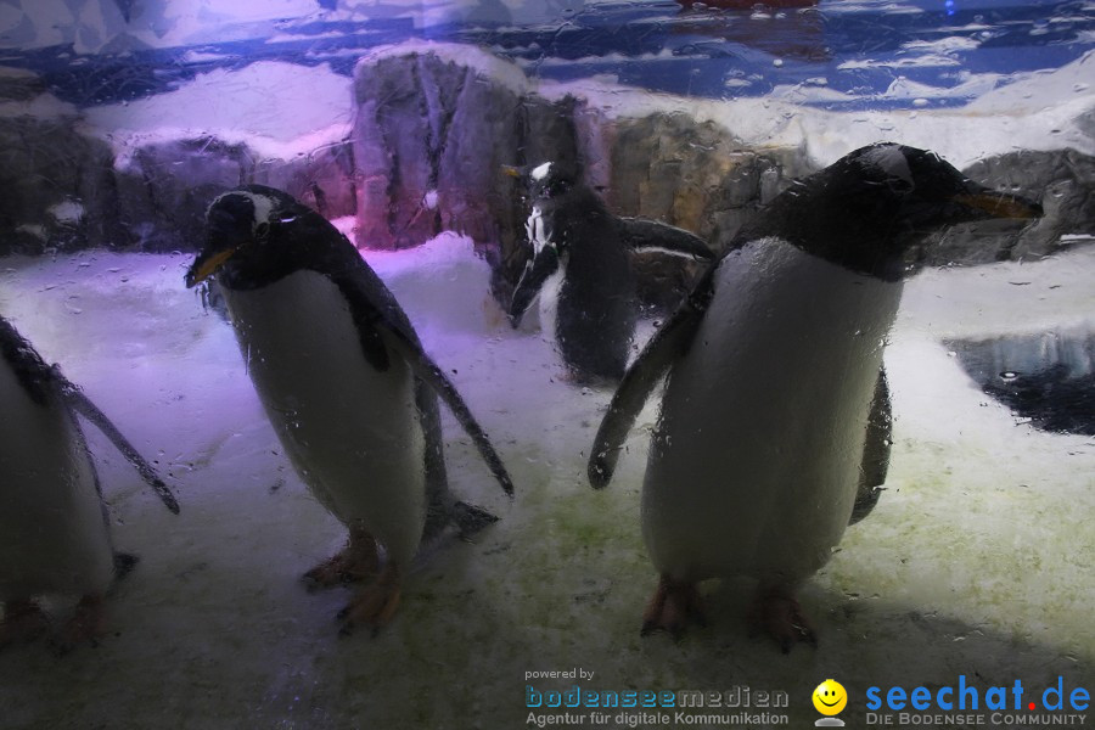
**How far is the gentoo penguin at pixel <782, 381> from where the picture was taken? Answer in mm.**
1052 mm.

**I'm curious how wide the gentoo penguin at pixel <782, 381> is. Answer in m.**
0.317 m.

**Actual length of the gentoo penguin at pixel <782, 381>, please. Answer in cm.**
70.0 cm.

